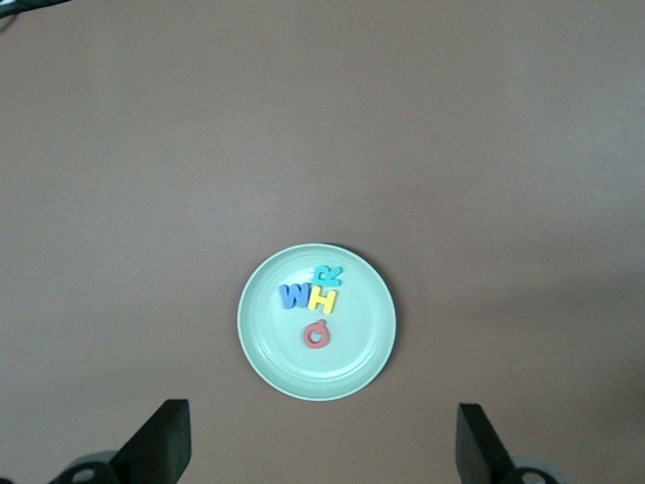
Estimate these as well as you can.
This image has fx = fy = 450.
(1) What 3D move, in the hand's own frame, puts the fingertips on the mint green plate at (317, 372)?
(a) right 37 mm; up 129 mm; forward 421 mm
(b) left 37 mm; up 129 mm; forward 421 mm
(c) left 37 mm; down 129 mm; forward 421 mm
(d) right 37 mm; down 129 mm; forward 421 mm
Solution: (c) left 37 mm; down 129 mm; forward 421 mm
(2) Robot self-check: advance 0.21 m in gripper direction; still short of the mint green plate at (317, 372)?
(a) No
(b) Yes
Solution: (b) Yes
